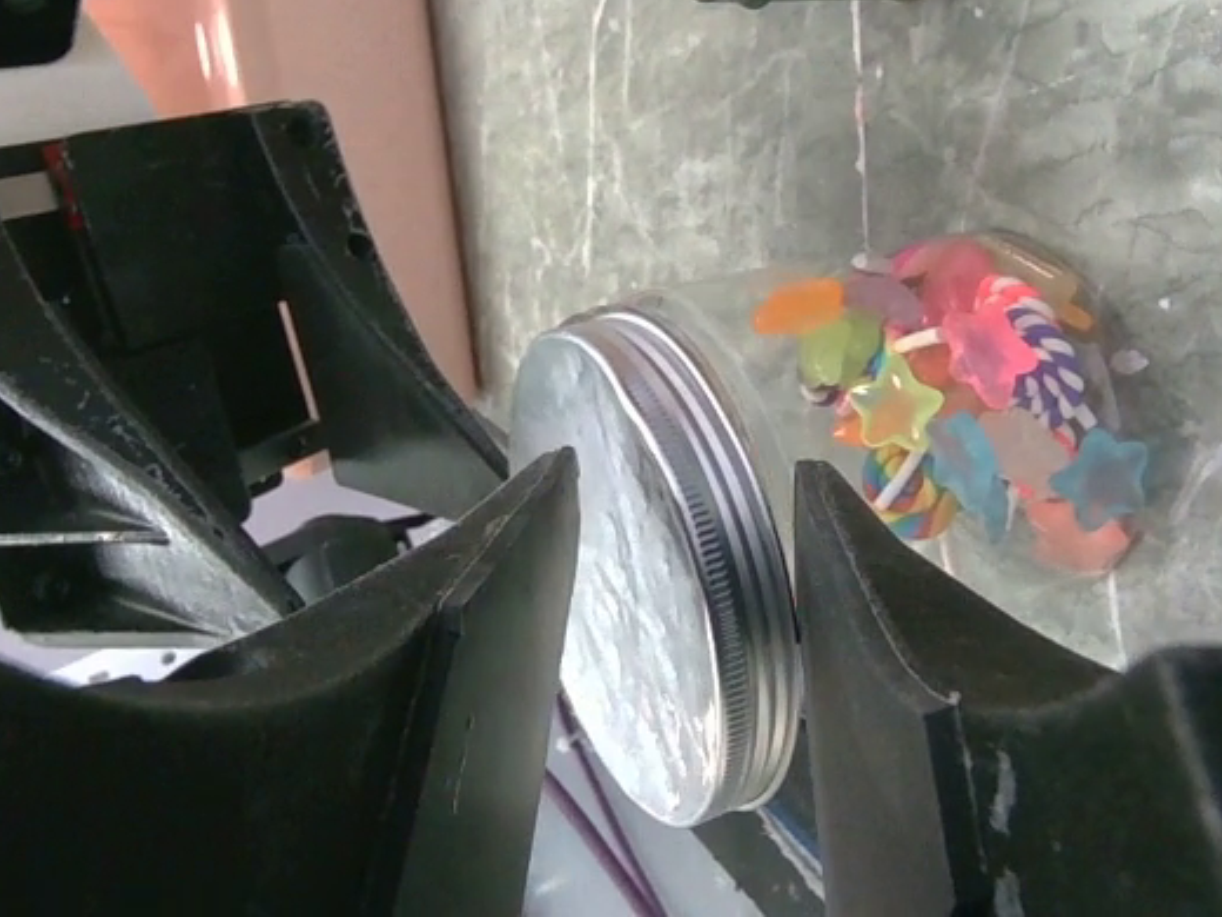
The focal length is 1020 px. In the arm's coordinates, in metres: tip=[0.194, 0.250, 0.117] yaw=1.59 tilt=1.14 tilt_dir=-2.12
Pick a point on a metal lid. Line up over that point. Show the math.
Metal lid: at (677, 636)
Where the gripper would land: (681, 475)
Offset right in the image ≈ 0.010 m
Offset up in the image ≈ -0.020 m
Image right, in the arm's axes = (cos(yaw), sin(yaw)) = (cos(1.59), sin(1.59)) = (-0.019, 1.000)
Image up, in the arm's axes = (-sin(yaw), cos(yaw)) = (-1.000, -0.019)
Move = offset right × image right + offset up × image up = 0.010 × (-0.019, 1.000) + (-0.020) × (-1.000, -0.019) = (0.020, 0.010) m
New position = tip + move = (0.194, 0.250) + (0.020, 0.010) = (0.214, 0.260) m
Length of the move = √(0.020² + 0.010²) = 0.022 m
Lined up before moving (within 0.02 m)? 0.022 ≥ 0.02, so no
